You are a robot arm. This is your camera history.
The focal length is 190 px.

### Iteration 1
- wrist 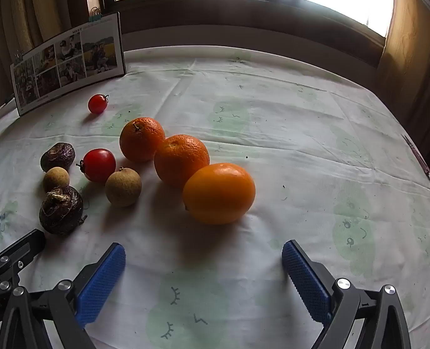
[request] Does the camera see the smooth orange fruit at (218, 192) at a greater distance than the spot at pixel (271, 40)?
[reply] no
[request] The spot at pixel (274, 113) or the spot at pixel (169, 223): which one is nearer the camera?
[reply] spot at pixel (169, 223)
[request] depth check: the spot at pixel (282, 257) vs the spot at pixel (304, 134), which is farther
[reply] spot at pixel (304, 134)
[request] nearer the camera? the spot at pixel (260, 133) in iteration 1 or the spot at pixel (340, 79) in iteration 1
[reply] spot at pixel (260, 133) in iteration 1

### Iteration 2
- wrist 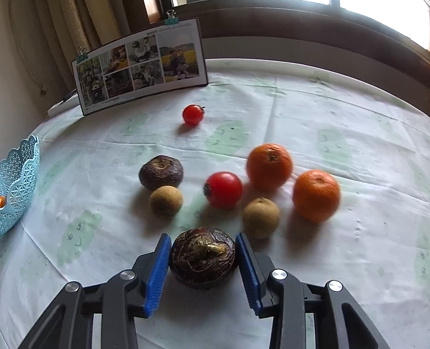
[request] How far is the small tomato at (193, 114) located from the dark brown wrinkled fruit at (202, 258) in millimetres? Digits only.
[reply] 183

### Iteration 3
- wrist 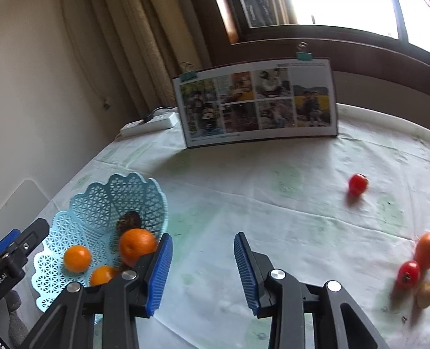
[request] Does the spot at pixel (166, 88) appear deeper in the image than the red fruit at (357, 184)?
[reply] yes
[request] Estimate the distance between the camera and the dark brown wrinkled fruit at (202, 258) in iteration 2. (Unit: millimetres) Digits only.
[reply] 94
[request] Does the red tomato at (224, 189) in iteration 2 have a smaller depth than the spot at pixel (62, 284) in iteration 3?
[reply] yes
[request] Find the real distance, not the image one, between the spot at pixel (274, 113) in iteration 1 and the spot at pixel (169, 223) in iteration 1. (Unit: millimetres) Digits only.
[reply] 174
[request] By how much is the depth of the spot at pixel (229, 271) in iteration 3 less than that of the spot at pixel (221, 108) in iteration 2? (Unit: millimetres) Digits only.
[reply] 97
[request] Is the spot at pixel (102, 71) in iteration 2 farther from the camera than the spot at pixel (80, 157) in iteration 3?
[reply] no
